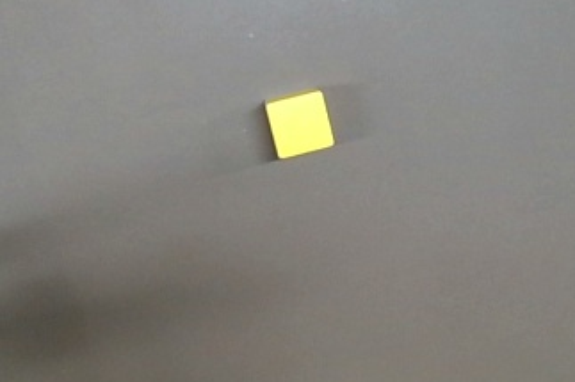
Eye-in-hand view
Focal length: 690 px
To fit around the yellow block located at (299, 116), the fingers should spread 5 cm.
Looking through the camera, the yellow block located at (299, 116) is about 61 cm away.
